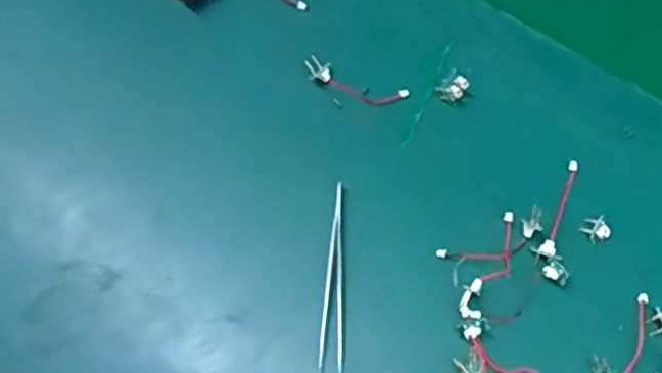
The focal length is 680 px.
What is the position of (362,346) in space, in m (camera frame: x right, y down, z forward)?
(0.016, 0.079, 0.330)

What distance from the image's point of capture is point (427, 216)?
14.26 inches

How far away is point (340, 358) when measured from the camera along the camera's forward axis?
1.077 feet

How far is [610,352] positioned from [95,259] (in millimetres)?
270

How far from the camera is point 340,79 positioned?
1.379ft

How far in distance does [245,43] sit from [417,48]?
108 mm

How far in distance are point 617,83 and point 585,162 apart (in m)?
0.065

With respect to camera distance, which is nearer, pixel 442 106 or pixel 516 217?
pixel 516 217

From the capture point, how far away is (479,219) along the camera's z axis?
1.168 feet

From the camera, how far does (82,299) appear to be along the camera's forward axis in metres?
0.369

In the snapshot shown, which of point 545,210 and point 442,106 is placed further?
point 442,106

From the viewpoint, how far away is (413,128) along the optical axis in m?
0.394

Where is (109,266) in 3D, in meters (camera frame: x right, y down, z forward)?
(-0.113, 0.043, 0.376)

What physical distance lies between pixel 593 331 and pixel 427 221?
0.338 ft

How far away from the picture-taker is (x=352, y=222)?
0.364 metres

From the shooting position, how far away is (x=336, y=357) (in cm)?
32.8

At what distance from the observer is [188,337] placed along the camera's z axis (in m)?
0.350

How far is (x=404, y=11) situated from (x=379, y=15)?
1.6 centimetres

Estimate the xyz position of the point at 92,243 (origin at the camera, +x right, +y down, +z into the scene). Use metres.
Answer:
(-0.124, 0.032, 0.385)

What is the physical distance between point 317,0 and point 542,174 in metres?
0.191
